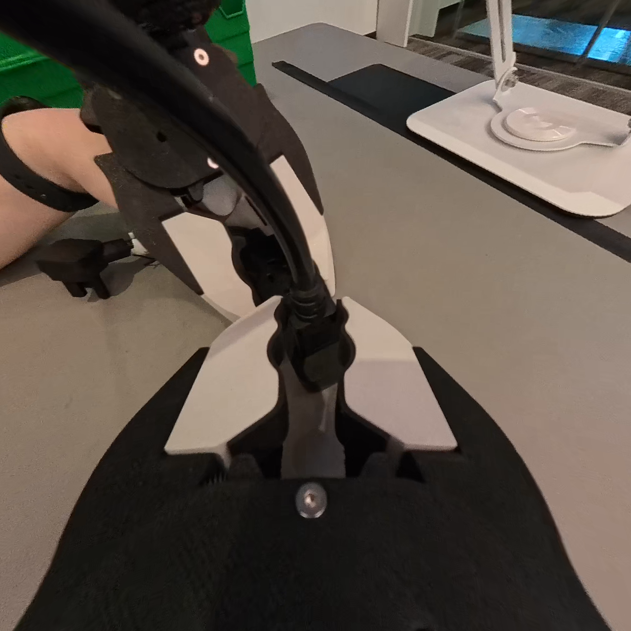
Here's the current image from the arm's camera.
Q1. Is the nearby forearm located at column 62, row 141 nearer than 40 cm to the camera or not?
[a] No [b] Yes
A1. b

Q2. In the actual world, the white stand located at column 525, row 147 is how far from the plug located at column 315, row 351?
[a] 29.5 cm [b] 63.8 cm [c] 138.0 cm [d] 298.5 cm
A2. a

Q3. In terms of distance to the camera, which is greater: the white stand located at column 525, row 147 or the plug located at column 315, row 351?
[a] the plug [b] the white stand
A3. b

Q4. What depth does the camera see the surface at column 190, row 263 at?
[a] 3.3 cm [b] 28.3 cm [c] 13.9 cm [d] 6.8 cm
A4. c

